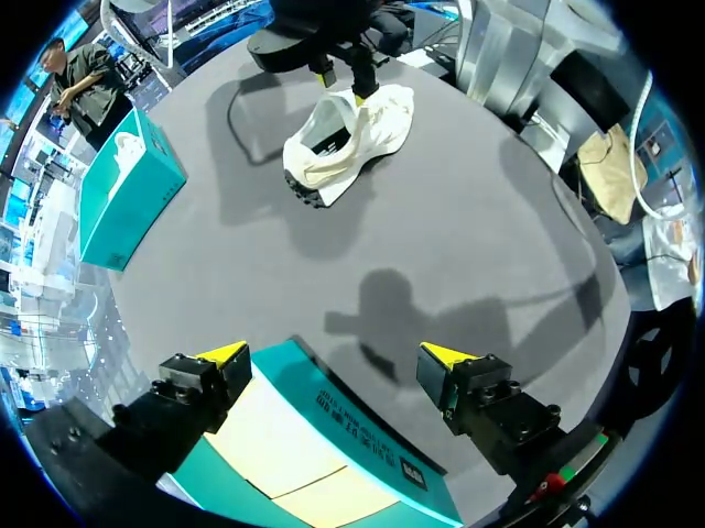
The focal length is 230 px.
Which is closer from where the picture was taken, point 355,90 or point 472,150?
point 355,90

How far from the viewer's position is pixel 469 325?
304mm

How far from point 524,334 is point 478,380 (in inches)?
13.47

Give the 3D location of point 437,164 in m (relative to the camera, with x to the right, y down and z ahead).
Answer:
(0.161, -0.172, 0.357)

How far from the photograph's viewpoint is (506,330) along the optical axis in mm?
294

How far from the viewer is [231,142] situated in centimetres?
41.3

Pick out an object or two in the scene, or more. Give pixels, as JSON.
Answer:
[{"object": "shoe", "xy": [347, 139]}]

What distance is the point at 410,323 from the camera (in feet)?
1.030

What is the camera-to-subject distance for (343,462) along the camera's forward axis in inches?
10.55

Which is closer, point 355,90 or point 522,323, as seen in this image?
point 355,90

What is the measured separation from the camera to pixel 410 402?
11.43 inches

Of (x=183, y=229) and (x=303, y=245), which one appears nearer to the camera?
(x=303, y=245)

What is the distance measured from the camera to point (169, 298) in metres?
0.358

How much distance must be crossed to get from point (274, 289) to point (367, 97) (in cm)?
30.0

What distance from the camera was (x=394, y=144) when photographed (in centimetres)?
35.5

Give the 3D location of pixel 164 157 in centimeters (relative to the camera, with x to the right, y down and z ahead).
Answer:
(-38.9, -22.8, 35.0)

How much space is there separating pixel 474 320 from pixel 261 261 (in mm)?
341

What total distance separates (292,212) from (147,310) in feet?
1.274
